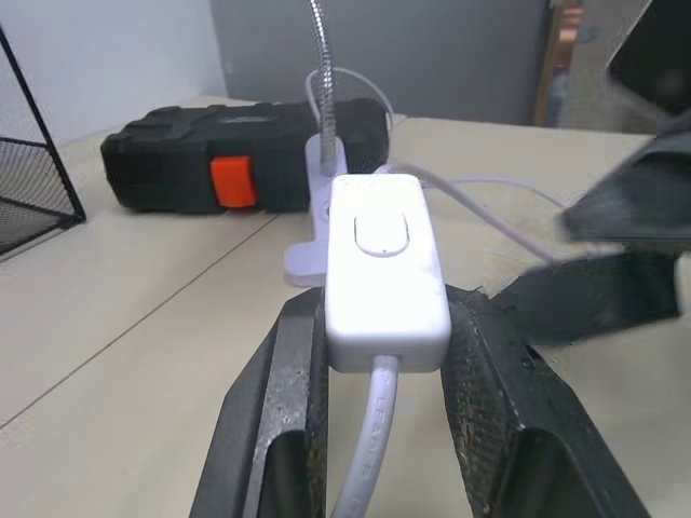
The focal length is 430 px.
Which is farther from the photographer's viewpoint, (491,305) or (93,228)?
(93,228)

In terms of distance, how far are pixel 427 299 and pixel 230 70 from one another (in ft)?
2.72

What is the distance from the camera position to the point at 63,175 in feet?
1.17

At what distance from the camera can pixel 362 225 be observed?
9.4cm

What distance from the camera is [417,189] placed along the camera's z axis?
0.11 m

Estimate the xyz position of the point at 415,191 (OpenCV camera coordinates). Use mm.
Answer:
(17, -17, 106)

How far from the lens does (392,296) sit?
8.2 centimetres

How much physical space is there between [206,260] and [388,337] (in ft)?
0.86

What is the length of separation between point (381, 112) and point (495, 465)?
373mm

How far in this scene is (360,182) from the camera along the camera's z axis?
4.25 inches

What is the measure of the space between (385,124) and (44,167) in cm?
30.7

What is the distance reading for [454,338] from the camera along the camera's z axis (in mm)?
79

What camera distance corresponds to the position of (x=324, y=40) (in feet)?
0.86

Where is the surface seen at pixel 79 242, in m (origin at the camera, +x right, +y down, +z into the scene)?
(-0.221, -0.015, 0.350)

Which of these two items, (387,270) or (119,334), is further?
(119,334)

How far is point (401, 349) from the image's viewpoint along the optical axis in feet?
0.26

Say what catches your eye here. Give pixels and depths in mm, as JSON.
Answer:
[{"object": "switch", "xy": [383, 264], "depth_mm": 87}]
